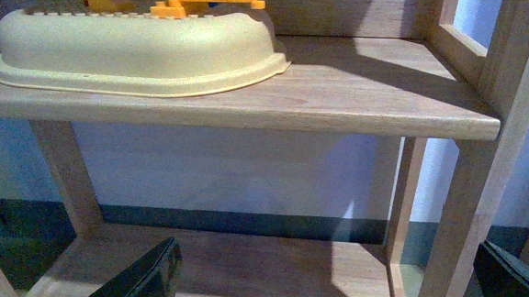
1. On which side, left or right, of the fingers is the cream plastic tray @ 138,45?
To reach the cream plastic tray @ 138,45, the hand has to go left.
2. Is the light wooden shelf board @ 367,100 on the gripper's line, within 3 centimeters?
No
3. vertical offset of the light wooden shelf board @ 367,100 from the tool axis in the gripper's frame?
In the gripper frame, the vertical correction needed to align with the light wooden shelf board @ 367,100 is 23 millimeters down.
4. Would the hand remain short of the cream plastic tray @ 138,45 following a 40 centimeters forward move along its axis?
No
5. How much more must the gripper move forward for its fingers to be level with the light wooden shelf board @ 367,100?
Along the gripper's pointing direction, the light wooden shelf board @ 367,100 lies ahead of the fingertips by 207 millimeters.
